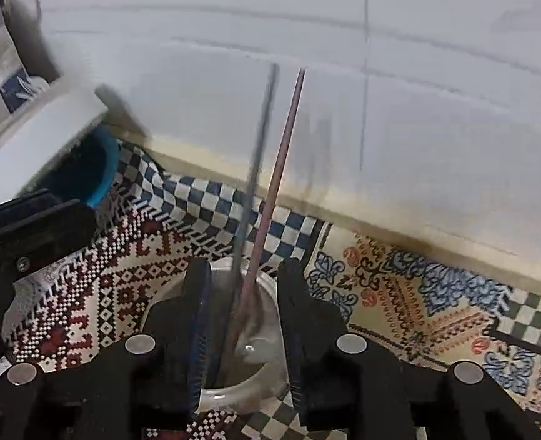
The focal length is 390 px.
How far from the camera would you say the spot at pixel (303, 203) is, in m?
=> About 0.340 m
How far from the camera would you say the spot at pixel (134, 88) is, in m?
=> About 0.351 m
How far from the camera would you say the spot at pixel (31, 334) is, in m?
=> About 0.317 m
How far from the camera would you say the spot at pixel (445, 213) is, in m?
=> About 0.281 m
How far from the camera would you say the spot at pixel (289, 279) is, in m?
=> About 0.110 m
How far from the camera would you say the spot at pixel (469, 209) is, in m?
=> About 0.265 m
